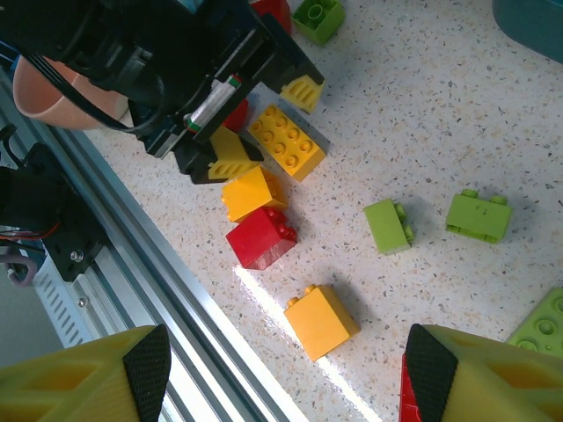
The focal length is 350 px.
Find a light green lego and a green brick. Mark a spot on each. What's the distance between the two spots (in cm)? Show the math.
Light green lego: pixel (385, 215), depth ≈ 22.3 cm
Green brick: pixel (540, 331), depth ≈ 19.3 cm
Difference across the image ≈ 10.3 cm
Depth difference = 22.3 − 19.3 = 3.0 cm
Distance = √(difference across the image² + depth difference²) = √(10.3² + 3.0²) = 10.7 cm
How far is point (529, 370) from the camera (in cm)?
6.8
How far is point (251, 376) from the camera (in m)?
0.277
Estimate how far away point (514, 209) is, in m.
0.220
